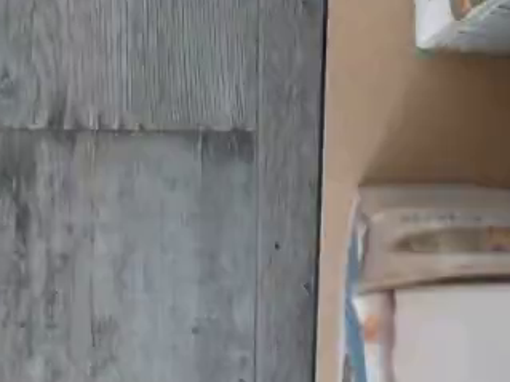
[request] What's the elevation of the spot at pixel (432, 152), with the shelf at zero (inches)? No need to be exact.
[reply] The spot at pixel (432, 152) is 0 inches above the shelf.
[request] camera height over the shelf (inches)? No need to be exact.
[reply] The camera is 12 inches above the shelf.
